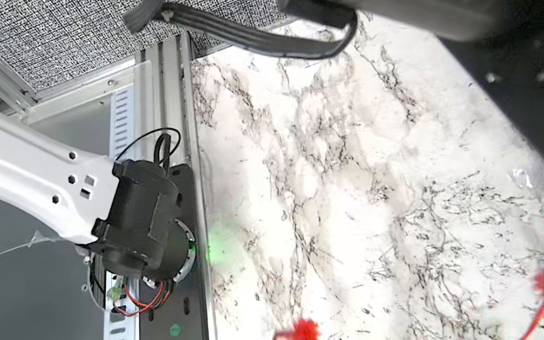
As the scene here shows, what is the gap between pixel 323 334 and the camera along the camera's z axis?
1.319ft

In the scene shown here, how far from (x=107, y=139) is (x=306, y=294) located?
0.339 meters

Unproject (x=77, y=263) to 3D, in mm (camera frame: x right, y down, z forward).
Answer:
(-243, 108, 488)

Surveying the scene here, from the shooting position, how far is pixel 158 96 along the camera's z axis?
57.7cm

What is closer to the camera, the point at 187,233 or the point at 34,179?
the point at 34,179

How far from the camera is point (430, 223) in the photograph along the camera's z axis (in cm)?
42.7

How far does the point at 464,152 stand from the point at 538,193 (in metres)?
0.063

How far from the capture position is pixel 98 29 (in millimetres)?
577

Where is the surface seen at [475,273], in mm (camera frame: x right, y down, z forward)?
(161, 78, 403)

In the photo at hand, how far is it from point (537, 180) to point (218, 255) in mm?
294

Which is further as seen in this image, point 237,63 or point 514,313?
point 237,63

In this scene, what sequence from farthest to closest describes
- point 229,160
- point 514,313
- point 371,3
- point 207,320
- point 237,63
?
point 237,63 > point 229,160 > point 207,320 > point 514,313 > point 371,3

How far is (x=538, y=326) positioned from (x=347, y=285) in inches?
5.35

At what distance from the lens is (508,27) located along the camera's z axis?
9.3 centimetres

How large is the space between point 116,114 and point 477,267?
1.513 feet

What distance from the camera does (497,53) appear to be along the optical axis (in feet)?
0.330

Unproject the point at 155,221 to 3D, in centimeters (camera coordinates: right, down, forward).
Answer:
(-10.0, 4.0, 34.4)

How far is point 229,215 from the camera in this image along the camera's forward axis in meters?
0.473

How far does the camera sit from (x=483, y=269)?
403 millimetres

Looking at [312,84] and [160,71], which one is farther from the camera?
[160,71]

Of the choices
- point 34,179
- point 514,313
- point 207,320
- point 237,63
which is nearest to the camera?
point 34,179

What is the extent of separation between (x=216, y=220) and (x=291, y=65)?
0.210 m

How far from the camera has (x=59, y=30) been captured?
55.9 centimetres
